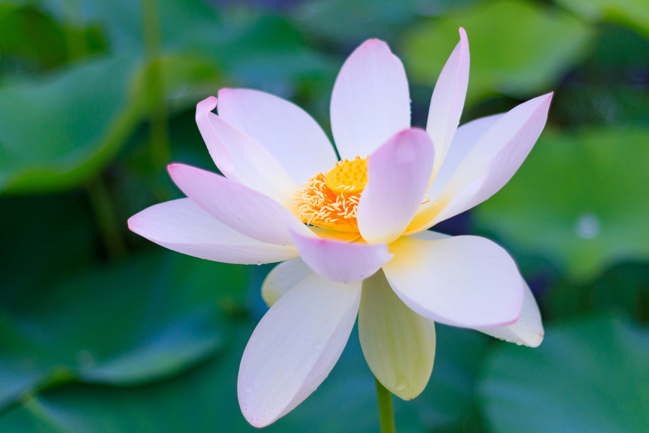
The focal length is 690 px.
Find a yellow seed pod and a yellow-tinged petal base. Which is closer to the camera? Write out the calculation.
Yellow seed pod: pixel (348, 176), depth: about 39.3 cm
Yellow-tinged petal base: pixel (394, 339), depth: about 35.4 cm
Comparison: 35.4 < 39.3
Answer: yellow-tinged petal base
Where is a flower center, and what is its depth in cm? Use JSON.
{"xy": [333, 196], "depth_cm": 39.3}
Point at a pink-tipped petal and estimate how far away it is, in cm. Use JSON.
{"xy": [202, 235], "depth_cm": 35.9}
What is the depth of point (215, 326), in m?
0.547
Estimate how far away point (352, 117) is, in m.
0.427
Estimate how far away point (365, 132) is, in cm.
42.6
